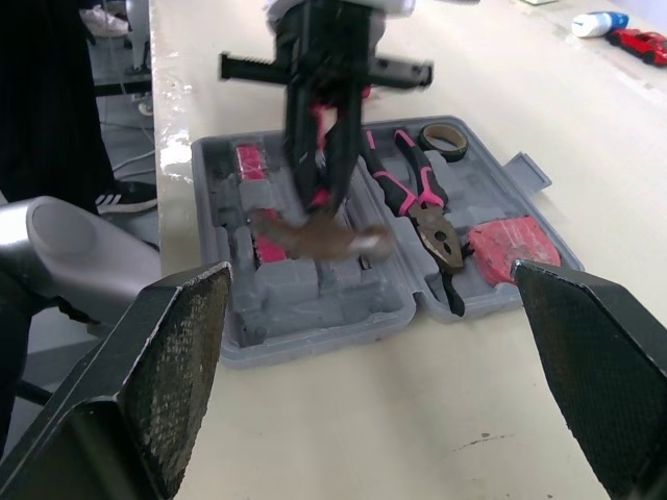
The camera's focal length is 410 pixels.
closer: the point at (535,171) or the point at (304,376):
the point at (304,376)
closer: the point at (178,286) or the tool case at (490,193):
the point at (178,286)
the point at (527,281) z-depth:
9.5 cm
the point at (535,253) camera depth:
27.7 cm
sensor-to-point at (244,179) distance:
30.8 cm
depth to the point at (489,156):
34.3 cm
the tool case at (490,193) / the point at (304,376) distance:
20.4 cm
